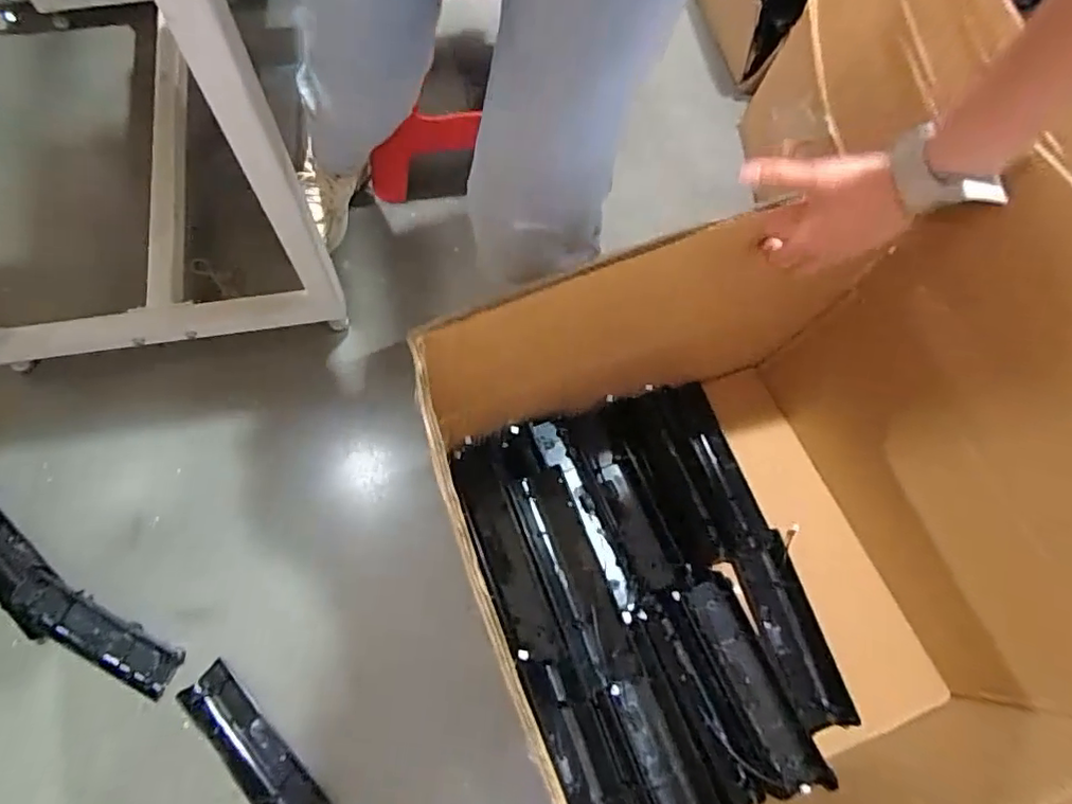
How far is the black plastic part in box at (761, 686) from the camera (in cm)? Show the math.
Opposite edges: (690, 576), (809, 791)
Real size ≈ 31.3 cm
Apparent size = √((809 − 690)² + (791 − 576)²) = 246 px
Focal length ≈ 620 px
Distance = focal length × real size ÷ apparent size = 620 × 31.3 ÷ 246 = 78.9 cm
